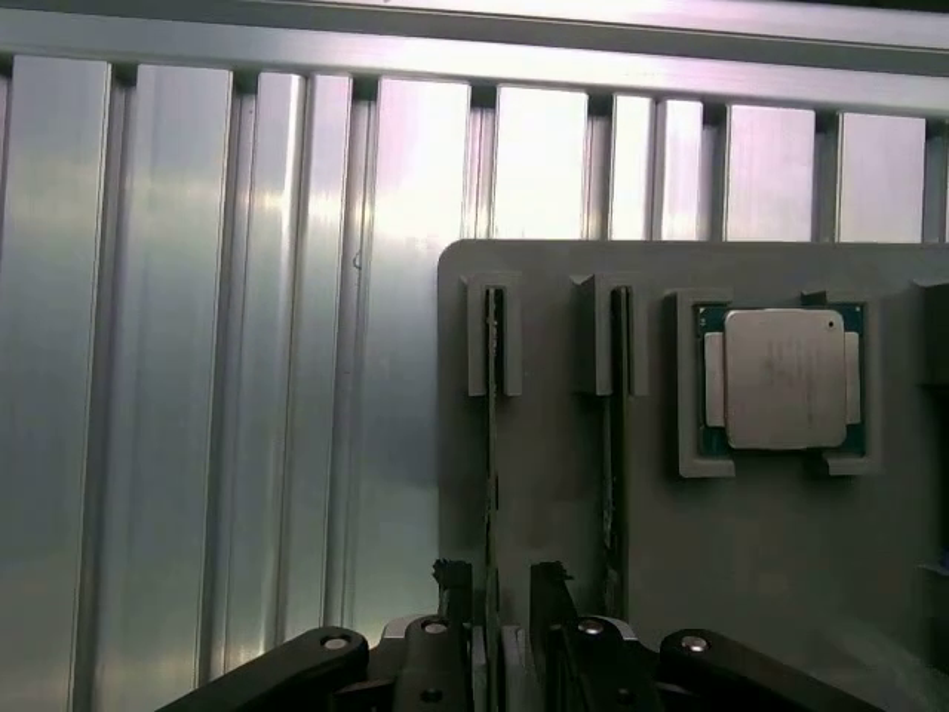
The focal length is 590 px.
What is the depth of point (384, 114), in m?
0.20
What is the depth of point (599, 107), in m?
0.20
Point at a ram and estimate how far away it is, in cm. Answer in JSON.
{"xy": [491, 445], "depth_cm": 16.4}
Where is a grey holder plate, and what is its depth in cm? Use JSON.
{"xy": [555, 475], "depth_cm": 18.6}
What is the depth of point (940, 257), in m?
0.20
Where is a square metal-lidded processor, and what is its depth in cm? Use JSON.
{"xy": [782, 378], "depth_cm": 17.6}
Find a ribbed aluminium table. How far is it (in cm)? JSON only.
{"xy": [178, 370], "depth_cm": 19.1}
